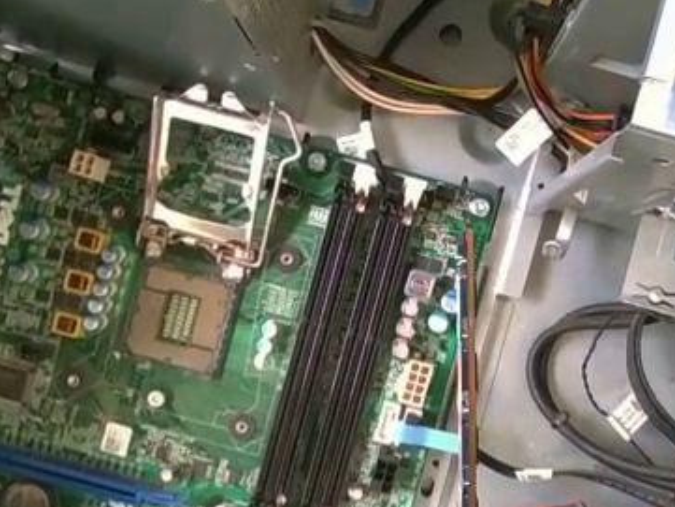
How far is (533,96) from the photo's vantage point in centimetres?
27.4

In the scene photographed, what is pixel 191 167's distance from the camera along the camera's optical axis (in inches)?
12.92

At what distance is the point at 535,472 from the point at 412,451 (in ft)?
0.177

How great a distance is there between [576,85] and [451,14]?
73 mm

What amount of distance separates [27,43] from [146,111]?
5.7cm

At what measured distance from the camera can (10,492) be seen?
12.63 inches

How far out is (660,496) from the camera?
0.276 metres

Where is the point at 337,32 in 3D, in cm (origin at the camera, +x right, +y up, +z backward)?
(0.1, 9.6, -33.5)

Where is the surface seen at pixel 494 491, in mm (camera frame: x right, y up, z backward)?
(71, -107, -321)

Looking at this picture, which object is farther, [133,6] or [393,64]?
[393,64]

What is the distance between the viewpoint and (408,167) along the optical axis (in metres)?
0.329

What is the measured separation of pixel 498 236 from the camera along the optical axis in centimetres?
32.2

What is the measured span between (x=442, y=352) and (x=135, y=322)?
13.1 cm

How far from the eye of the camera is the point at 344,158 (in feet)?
1.058

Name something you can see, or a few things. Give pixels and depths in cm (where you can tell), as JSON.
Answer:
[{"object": "motherboard", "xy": [245, 425], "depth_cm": 32.0}, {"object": "ram", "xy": [472, 405]}]

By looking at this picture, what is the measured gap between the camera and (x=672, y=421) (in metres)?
0.279

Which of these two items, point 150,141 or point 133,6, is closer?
point 133,6

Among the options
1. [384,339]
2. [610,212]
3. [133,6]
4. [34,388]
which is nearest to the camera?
[133,6]
